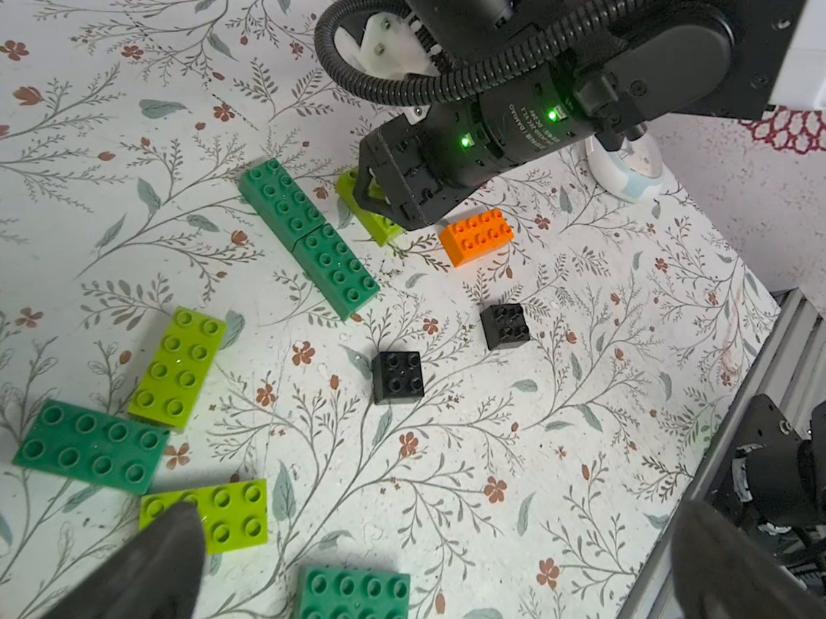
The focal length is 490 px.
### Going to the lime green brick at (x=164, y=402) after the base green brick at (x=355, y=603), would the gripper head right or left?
left

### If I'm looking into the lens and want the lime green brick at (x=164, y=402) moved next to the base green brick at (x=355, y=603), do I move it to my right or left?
left

